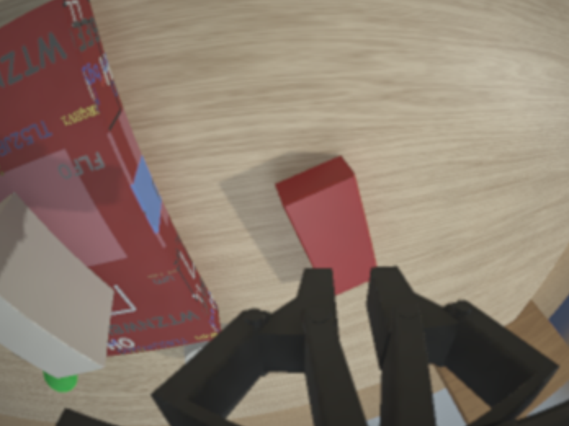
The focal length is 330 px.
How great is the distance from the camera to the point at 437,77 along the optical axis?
5.65 inches

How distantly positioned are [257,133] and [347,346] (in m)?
0.25

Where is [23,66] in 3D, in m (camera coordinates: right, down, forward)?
(-0.090, -0.046, 0.077)

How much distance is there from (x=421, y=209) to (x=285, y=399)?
0.31 meters

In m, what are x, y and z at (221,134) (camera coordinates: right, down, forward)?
(-0.028, -0.034, 0.139)

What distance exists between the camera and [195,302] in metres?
0.17

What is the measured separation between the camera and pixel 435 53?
0.442 ft

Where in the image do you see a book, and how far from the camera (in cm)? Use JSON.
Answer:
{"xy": [58, 160], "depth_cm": 10.2}

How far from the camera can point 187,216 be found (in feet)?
0.53

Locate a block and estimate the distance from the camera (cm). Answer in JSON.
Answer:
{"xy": [331, 221], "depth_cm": 16.1}

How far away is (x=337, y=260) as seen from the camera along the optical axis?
18.2 cm

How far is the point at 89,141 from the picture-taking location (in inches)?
3.97

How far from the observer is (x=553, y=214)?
0.28m

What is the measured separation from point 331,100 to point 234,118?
4.4 centimetres

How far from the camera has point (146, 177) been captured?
0.14 m

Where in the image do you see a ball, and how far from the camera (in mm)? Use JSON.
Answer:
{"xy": [61, 382], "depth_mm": 204}
